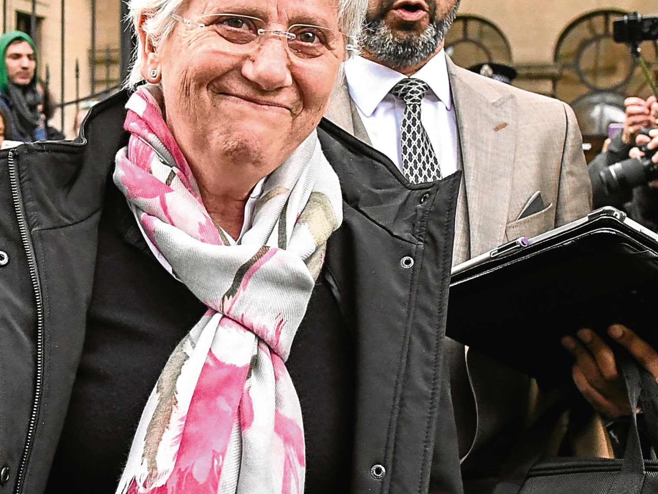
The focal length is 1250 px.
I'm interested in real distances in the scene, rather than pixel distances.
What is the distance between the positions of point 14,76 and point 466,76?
583 cm

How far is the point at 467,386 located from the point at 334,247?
0.49 m

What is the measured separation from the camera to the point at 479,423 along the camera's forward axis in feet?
7.47

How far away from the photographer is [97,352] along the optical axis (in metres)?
1.86

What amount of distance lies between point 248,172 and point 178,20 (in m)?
0.26

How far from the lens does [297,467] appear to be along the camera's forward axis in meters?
1.85

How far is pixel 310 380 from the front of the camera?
1.96 meters

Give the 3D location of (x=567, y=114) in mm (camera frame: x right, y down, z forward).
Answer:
(500, -281, 2686)

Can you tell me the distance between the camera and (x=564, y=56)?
28.7 m

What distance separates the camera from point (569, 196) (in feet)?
8.63

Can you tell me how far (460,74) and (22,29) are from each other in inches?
602

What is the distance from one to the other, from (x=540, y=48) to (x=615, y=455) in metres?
27.1

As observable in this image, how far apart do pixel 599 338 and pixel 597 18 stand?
2712cm

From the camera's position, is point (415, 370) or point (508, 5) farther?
point (508, 5)

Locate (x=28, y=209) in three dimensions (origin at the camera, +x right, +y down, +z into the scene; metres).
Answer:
(-0.45, -0.05, 1.83)

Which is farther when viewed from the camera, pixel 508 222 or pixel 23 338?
pixel 508 222

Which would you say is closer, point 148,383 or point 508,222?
point 148,383

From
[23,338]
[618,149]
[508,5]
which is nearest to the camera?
[23,338]

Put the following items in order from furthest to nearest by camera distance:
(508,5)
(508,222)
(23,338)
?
(508,5) > (508,222) > (23,338)

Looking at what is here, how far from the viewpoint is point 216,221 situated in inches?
80.5

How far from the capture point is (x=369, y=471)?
72.4 inches

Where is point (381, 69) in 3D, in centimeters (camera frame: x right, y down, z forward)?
(11, -36, 258)

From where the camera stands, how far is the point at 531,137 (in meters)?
2.58
